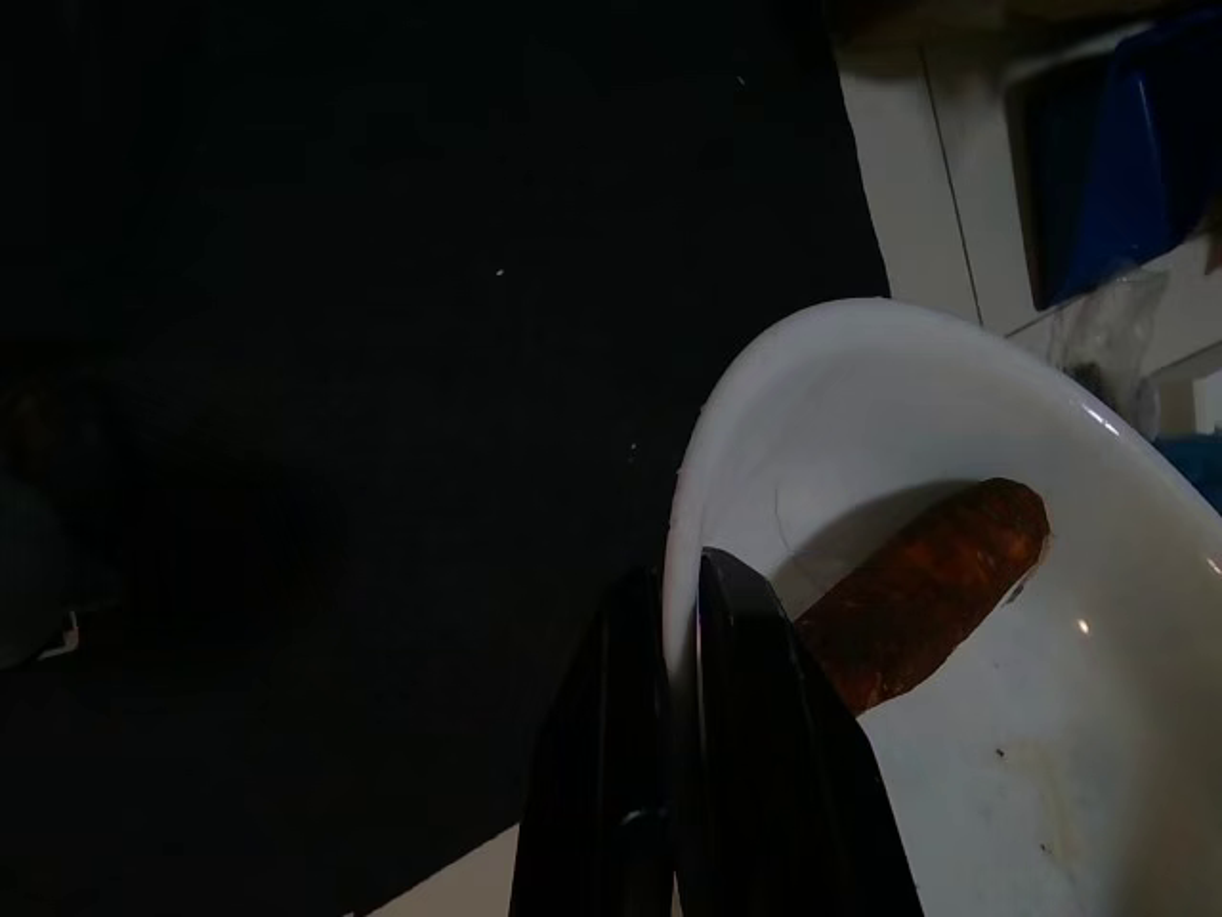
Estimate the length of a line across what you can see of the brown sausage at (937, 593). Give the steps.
Real span ≈ 2.2 cm
Opposite edges: (890, 538), (971, 634)
Apparent span = √((971 − 890)² + (634 − 538)²) = 126 px
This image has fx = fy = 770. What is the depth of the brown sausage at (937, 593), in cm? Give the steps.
Distance = focal length × real span / apparent span = 770 × 2.2 / 126 = 13.4 cm
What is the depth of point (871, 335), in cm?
13.7
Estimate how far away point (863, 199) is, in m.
0.762
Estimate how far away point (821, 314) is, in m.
0.132
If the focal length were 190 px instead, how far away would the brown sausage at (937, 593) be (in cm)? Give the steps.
Distance = focal length × real span / apparent span = 190 × 2.2 / 126 = 3.3 cm
